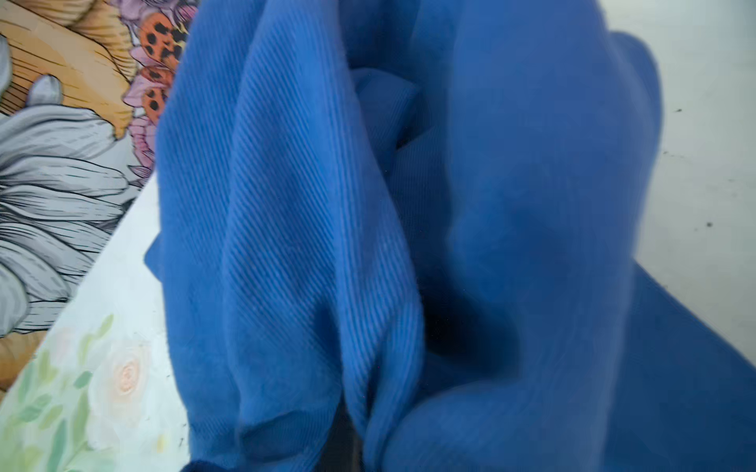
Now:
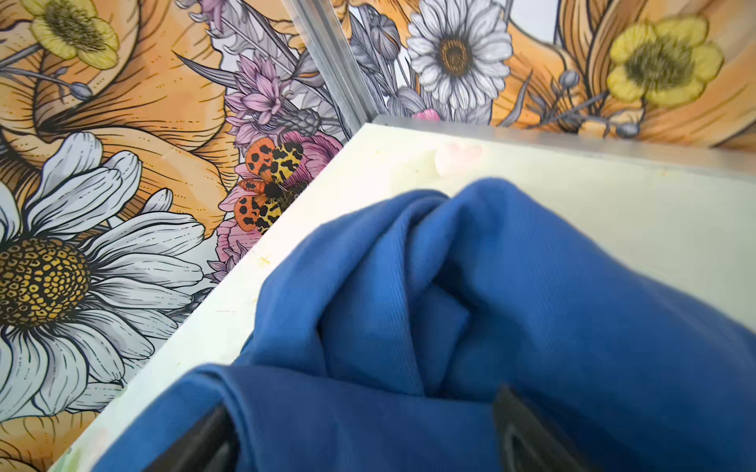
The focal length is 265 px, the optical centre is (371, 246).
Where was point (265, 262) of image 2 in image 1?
hidden
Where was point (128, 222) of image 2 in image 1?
[15, 117]
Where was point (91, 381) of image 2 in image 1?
[33, 300]
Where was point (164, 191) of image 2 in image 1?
[48, 79]
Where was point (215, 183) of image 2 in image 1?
[110, 70]
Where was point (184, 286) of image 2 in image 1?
[108, 194]
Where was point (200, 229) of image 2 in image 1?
[108, 128]
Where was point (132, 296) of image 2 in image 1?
[49, 207]
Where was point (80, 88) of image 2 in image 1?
out of view
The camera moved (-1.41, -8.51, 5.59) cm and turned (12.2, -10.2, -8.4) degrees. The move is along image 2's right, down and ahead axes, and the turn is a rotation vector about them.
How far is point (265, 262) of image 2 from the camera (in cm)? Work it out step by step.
In image 1: hidden, so can't triangulate
Depth by eye ≈ 33.9 cm
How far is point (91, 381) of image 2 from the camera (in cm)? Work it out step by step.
In image 1: (33, 300)
Lens distortion: small, but non-square pixels can throw off triangulation
Depth by eye ≈ 36.0 cm
